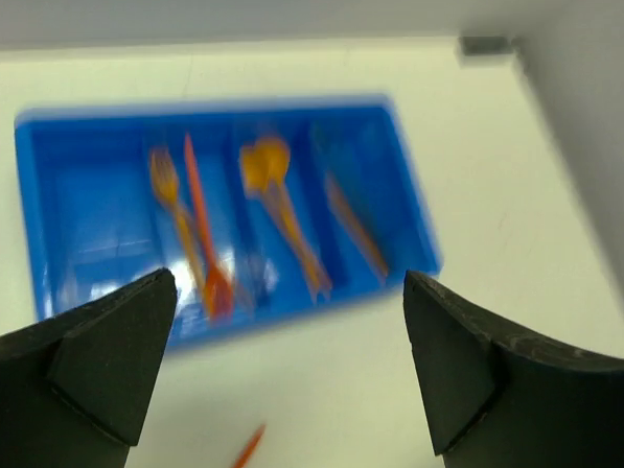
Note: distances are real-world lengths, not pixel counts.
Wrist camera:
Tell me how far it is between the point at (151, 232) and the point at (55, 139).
11.2 centimetres
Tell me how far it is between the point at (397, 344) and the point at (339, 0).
40.2 centimetres
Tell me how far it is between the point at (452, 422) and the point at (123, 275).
34.2 centimetres
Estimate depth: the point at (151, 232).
39.0 centimetres
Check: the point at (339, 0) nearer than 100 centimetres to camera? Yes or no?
yes
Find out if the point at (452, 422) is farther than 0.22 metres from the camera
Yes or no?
no
